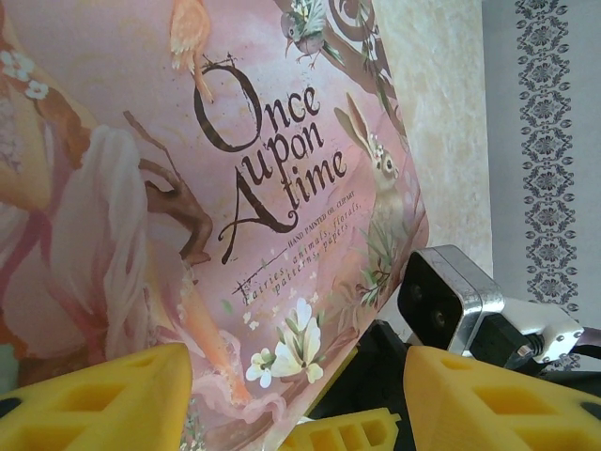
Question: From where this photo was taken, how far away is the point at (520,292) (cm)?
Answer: 64.2

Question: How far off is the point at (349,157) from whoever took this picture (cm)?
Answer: 15.8

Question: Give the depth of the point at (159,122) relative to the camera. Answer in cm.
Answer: 9.7

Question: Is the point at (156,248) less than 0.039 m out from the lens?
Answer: nope

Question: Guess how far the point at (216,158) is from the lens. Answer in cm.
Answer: 11.0

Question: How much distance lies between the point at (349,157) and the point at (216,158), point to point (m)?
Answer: 0.068

